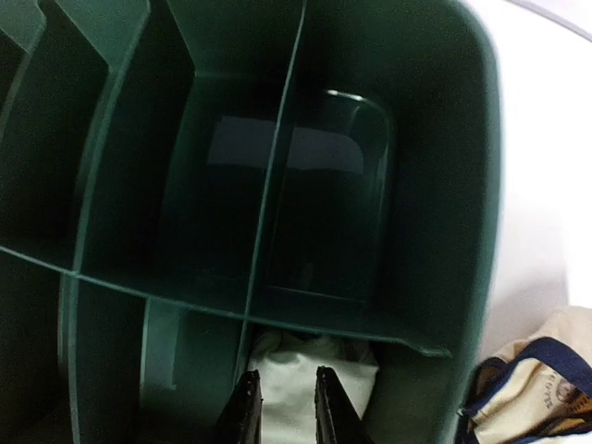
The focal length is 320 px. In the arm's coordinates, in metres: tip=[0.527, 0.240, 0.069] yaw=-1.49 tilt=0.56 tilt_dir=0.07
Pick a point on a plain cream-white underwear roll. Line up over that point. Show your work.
Plain cream-white underwear roll: at (305, 370)
Going straight down, the gripper lands at: (287, 366)
Error right in the picture ≈ 0.007 m
Error up in the picture ≈ -0.003 m
Picture right, in the arm's axes = (cos(yaw), sin(yaw)) = (cos(-1.49), sin(-1.49)) = (0.081, -0.997)
Picture up, in the arm's axes = (-sin(yaw), cos(yaw)) = (0.997, 0.081)
Move = error right · picture right + error up · picture up = 0.007 · (0.081, -0.997) + (-0.003) · (0.997, 0.081) = (-0.002, -0.007) m
Goal = tip + move = (0.527, 0.240) + (-0.002, -0.007) = (0.525, 0.233) m
Length of the move = √((-0.002)² + (-0.007)²) = 0.007 m
Already lined up (within 0.02 m)? 0.007 < 0.02, so yes
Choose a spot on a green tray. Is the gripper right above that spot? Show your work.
Green tray: at (462, 139)
Going straight down, the gripper lands at: (287, 366)
Error right in the picture ≈ 0.061 m
Error up in the picture ≈ 0.078 m
Picture right, in the arm's axes = (cos(yaw), sin(yaw)) = (cos(-1.49), sin(-1.49)) = (0.081, -0.997)
Picture up, in the arm's axes = (-sin(yaw), cos(yaw)) = (0.997, 0.081)
Move = error right · picture right + error up · picture up = 0.061 · (0.081, -0.997) + 0.078 · (0.997, 0.081) = (0.083, -0.054) m
Goal = tip + move = (0.527, 0.240) + (0.083, -0.054) = (0.610, 0.186) m
Length of the move = √(0.083² + (-0.054)²) = 0.099 m
Lined up (within 0.02 m)? 0.099 ≥ 0.02, so no
